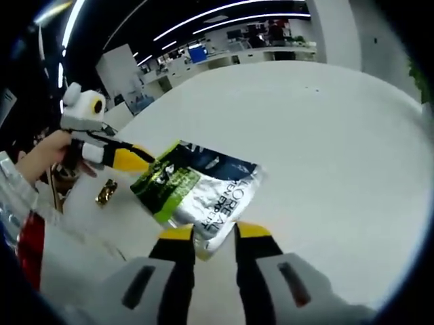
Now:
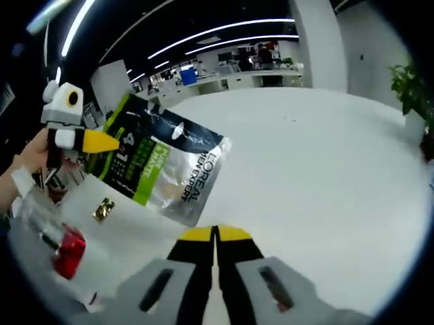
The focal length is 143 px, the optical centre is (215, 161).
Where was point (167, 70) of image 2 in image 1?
[175, 50]
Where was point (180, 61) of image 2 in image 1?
[187, 40]
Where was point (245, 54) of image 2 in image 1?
[255, 31]
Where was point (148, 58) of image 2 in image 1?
[154, 40]
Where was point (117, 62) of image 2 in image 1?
[122, 47]
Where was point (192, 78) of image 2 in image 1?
[201, 56]
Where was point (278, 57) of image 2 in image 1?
[289, 35]
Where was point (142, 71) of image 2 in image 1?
[149, 53]
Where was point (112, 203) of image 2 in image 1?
[115, 184]
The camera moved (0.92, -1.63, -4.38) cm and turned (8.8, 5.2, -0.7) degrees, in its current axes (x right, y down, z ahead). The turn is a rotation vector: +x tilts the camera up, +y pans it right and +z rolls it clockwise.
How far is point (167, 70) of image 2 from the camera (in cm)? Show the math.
Same point in image 1: (175, 50)
Lens distortion: too large to triangulate
Estimated depth ≈ 423.5 cm
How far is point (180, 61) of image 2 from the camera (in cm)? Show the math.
Same point in image 1: (187, 40)
Lens distortion: too large to triangulate
Estimated depth ≈ 416.8 cm
